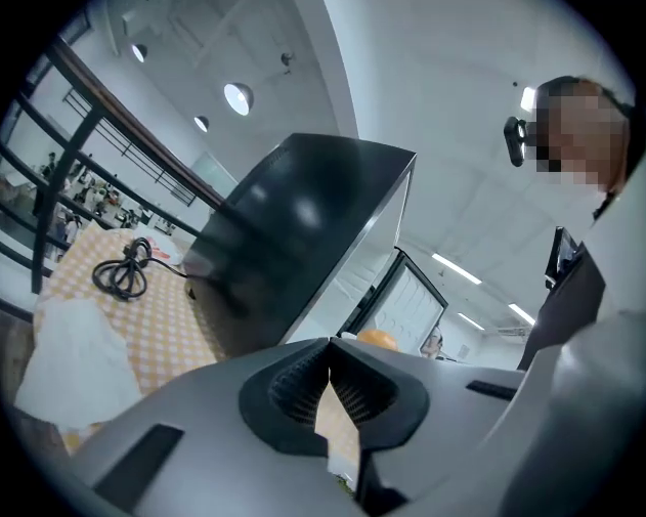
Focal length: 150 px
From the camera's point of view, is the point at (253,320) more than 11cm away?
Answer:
yes
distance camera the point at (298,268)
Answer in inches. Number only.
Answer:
8.3
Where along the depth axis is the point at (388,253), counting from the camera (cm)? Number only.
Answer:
57.1
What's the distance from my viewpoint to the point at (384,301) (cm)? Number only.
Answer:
53.8
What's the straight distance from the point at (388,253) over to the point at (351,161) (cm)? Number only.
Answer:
40.6
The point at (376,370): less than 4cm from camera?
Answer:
no
